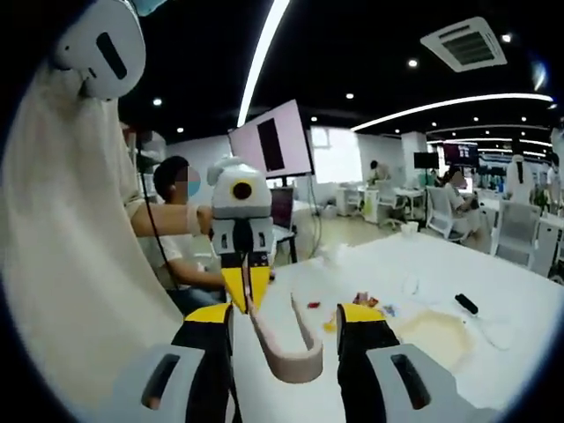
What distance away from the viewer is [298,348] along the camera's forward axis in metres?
0.39

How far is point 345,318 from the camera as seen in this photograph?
82 millimetres

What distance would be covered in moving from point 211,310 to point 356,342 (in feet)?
0.27

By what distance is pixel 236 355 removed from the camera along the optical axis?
36.7cm

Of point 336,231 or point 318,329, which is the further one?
point 336,231

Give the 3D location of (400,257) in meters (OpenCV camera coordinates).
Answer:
(0.556, 0.189, 0.765)

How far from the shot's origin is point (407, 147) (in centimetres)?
494.2

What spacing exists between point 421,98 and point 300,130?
13.162 ft

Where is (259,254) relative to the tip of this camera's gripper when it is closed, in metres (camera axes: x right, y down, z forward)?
(-0.040, -0.016, 0.076)

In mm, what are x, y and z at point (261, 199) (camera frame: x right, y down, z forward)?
(-30, -24, 232)

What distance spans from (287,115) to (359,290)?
78.2cm

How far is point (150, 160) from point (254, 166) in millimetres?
2371

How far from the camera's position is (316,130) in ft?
16.23

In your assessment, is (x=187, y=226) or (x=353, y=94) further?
(x=353, y=94)

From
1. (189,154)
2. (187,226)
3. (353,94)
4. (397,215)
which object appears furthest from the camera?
(189,154)

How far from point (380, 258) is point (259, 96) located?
3.61 m

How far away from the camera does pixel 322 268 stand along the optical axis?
80.5 cm

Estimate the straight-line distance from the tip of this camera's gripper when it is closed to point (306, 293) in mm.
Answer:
547

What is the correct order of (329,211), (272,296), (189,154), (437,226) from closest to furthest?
(272,296)
(437,226)
(189,154)
(329,211)

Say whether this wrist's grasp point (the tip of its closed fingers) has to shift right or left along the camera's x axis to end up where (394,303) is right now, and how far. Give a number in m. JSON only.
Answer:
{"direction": "right", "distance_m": 0.336}

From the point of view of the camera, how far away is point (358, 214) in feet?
15.33

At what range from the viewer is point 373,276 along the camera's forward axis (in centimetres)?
66.4

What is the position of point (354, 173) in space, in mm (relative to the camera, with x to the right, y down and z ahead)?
(2109, -1387, 5295)

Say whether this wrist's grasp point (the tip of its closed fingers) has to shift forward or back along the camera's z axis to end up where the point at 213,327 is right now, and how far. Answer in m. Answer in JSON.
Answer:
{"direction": "back", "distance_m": 0.051}

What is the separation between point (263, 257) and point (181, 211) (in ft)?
0.73

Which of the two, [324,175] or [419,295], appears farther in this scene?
[324,175]

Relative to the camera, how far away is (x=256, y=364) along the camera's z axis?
339 mm
